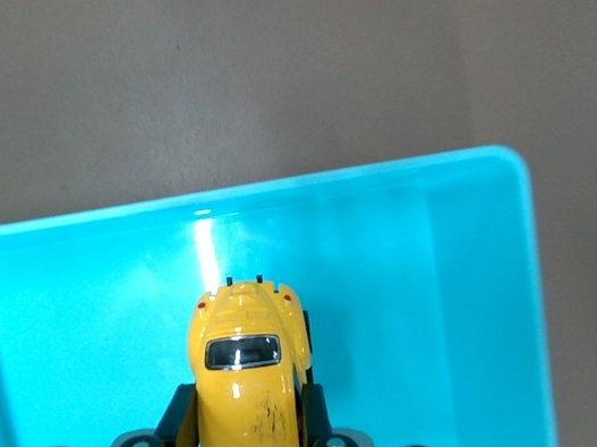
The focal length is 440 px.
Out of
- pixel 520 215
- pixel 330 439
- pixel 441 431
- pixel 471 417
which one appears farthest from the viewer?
pixel 441 431

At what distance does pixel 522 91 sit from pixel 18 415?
38.7cm

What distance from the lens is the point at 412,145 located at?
27.6cm

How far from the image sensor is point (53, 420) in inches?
10.97

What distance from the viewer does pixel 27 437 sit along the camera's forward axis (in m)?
0.279

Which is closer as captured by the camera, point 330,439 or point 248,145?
point 330,439

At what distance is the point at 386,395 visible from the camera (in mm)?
282

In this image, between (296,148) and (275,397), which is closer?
(275,397)

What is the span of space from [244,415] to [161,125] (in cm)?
19.7

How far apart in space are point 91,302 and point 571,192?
0.310 m

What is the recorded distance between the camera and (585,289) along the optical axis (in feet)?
0.929

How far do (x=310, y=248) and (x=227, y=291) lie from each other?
11.6 centimetres

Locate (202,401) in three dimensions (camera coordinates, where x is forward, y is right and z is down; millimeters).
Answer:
(140, -32, 58)

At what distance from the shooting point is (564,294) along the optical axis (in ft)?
0.928

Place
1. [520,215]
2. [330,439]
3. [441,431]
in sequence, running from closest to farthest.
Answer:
[330,439] < [520,215] < [441,431]

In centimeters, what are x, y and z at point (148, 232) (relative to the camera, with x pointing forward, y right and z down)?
(27.0, -9.4, 0.6)

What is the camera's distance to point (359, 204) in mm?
273

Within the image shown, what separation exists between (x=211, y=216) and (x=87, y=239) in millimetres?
80

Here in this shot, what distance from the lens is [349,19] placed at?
27.4cm

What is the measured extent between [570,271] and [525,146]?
84mm

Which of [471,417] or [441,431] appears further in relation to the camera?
[441,431]

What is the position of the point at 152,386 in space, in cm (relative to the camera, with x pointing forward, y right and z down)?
(27.7, -9.6, 10.7)

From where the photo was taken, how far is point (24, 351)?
0.901 ft
